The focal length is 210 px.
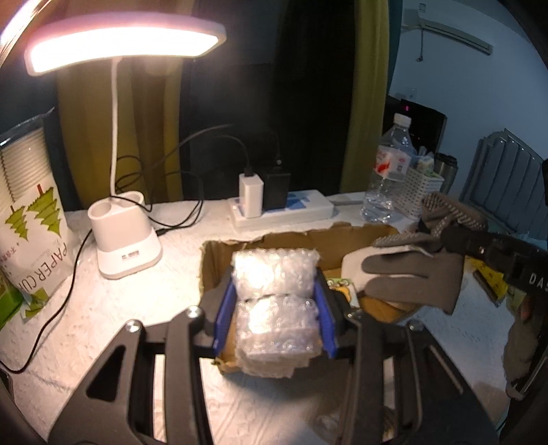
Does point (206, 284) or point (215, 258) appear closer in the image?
point (206, 284)

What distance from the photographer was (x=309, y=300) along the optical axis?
3.74 inches

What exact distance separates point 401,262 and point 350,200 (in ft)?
1.047

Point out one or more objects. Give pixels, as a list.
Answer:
- lit lamp (120, 41)
- cup sleeve (32, 219)

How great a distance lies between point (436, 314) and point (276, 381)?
0.807ft

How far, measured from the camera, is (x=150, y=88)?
0.318 metres

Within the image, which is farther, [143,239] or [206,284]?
[143,239]

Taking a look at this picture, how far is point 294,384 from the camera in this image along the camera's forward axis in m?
0.153

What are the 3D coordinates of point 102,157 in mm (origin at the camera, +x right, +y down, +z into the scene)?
(-326, -121, 291)

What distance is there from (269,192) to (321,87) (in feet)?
2.464

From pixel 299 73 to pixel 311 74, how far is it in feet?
0.210

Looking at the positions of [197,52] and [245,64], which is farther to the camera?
[245,64]

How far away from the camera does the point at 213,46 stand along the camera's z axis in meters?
0.125

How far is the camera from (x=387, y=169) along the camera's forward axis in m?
0.328

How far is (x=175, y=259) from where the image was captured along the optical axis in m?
0.267

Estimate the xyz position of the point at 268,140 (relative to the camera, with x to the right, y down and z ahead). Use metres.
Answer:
(-0.016, -0.327, 0.815)

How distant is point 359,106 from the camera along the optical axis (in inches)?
30.87

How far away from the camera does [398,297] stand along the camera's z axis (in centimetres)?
13.6
